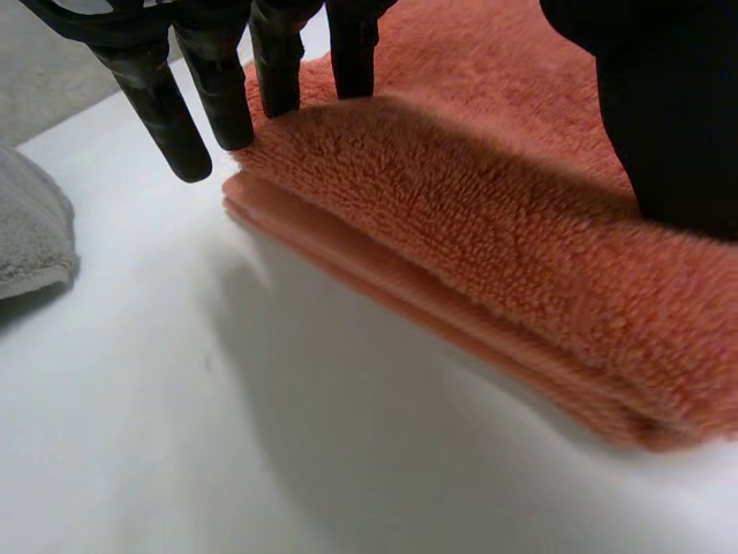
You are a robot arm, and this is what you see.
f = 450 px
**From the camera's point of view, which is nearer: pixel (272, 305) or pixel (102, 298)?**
pixel (272, 305)

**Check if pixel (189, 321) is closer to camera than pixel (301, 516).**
no

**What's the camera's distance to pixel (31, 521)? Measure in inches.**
about 5.4 inches

